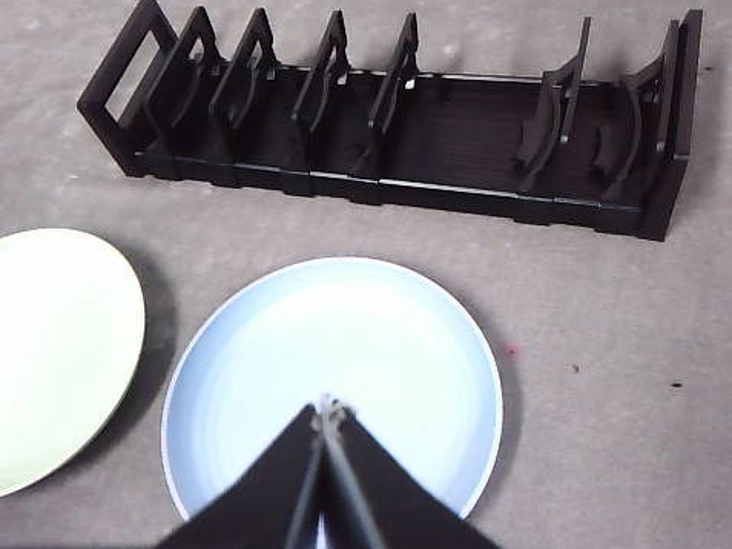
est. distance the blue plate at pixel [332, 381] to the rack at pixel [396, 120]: 21.1 cm
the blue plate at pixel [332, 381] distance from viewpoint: 43.3 cm
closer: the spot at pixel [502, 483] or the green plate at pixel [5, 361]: the spot at pixel [502, 483]
